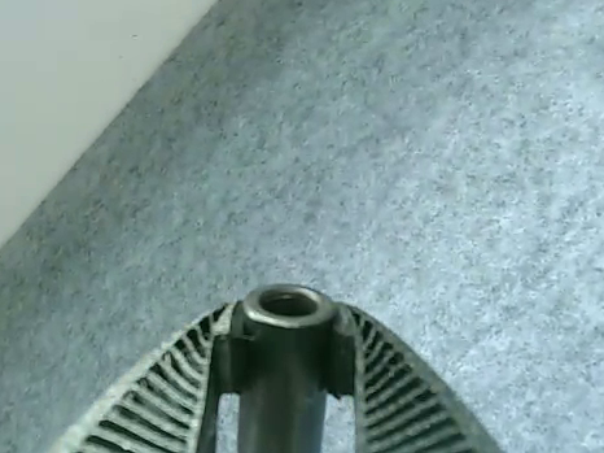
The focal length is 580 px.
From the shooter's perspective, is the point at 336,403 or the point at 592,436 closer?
the point at 592,436

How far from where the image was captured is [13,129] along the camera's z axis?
38.3cm

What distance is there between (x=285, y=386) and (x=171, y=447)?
0.032m

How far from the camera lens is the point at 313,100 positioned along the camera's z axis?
0.307m

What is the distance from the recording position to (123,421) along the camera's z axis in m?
0.090

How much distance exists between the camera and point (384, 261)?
0.240 m

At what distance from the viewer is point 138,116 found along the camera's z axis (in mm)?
399

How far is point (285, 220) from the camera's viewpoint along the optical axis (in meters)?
0.281

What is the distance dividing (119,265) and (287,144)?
0.394 ft

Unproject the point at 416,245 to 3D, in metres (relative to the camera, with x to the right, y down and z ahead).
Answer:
(0.046, 0.008, 0.234)

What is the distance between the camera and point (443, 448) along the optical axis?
0.275 feet

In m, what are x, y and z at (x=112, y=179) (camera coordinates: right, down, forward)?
(-0.122, -0.030, 0.381)

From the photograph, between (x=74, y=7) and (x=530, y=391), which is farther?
(x=74, y=7)

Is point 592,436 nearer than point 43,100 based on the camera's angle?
Yes

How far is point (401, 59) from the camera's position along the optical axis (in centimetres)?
28.5

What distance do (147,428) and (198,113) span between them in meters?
0.293

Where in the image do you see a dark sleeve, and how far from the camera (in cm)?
[281, 408], 11.5 cm

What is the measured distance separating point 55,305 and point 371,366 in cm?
29.6
